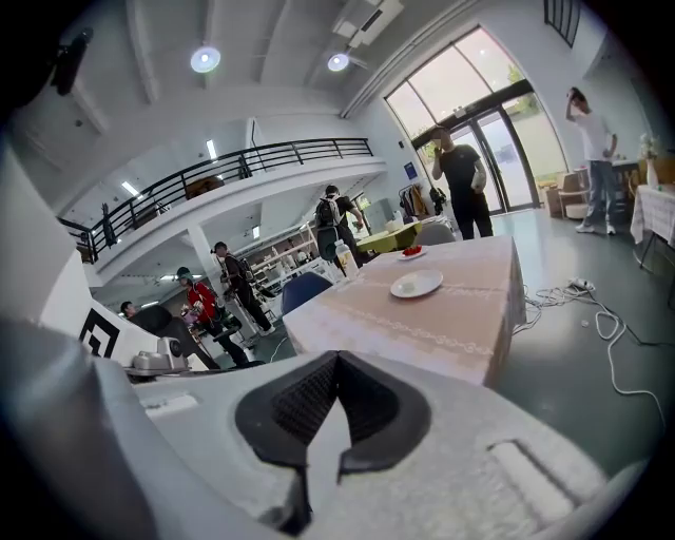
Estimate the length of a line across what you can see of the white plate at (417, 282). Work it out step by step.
Real span ~ 15.0 cm
Edges: (391, 292), (442, 276)
Span in the image = sqrt((442 - 391)**2 + (292 - 276)**2) = 53 px
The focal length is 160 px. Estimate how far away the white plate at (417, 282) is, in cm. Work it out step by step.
Distance from the camera = focal length * real span / span in the image = 160 * 15.0 / 53 = 45.3 cm
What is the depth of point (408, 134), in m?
3.336
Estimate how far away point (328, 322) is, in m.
0.454
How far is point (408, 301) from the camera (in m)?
0.373
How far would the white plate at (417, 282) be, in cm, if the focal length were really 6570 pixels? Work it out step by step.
Distance from the camera = focal length * real span / span in the image = 6570 * 15.0 / 53 = 1859.4 cm
